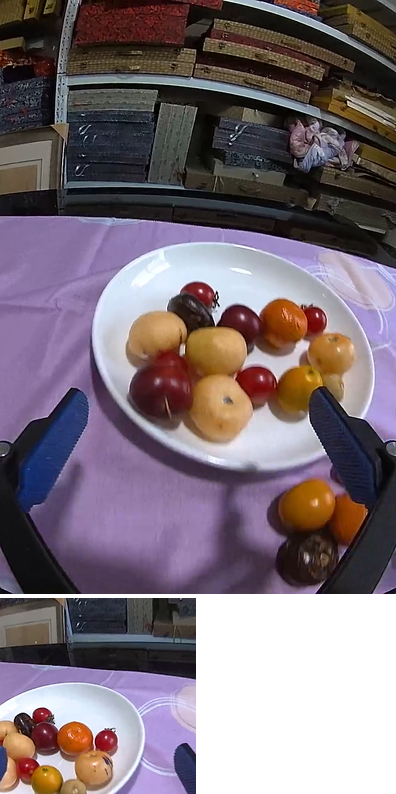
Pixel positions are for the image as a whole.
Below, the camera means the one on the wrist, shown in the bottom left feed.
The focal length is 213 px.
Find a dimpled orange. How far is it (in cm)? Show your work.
Location: (75, 738)
Edges: (59, 746), (90, 730)
Apparent size = sqrt((90 - 59)**2 + (746 - 730)**2) = 35 px
Physical size ~ 4.5 cm
Depth = focal length * physical size / apparent size = 213 * 4.5 / 35 = 27.4 cm
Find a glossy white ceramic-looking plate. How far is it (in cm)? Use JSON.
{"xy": [129, 709], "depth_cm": 30.3}
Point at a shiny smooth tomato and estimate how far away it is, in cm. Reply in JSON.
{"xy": [105, 739], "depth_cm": 26.0}
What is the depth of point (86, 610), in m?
1.334
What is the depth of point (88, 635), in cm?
143.7
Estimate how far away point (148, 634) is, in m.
1.287
